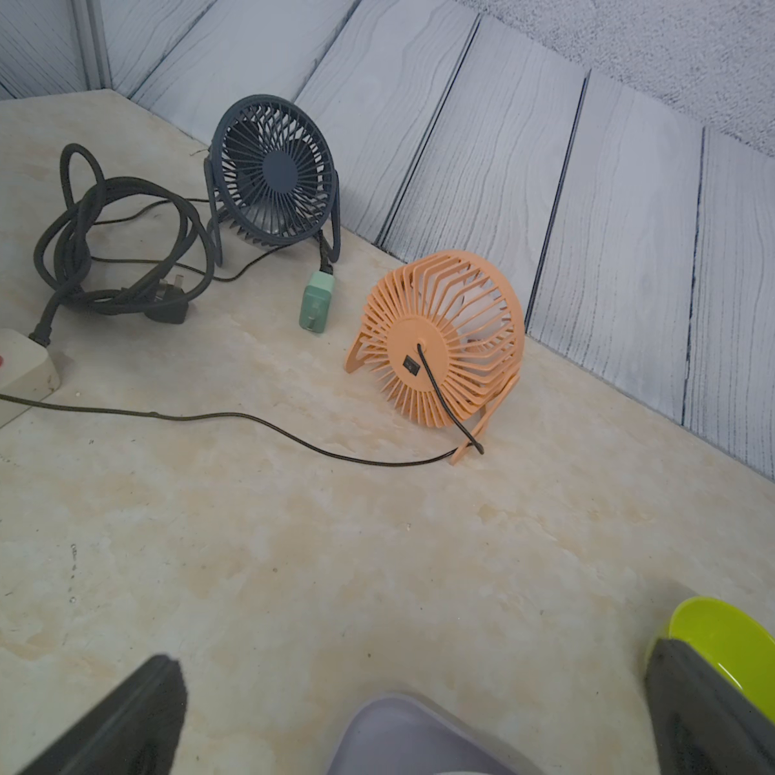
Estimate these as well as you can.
### Reading this image like a line of Arabic text, which would you reach first, the green plug located at (314, 308) or the orange desk fan located at (444, 316)?
the orange desk fan

### Which side of the orange desk fan located at (444, 316) would I tap, left or right as seen in the image, to move it farther from the green plug located at (314, 308)?
left

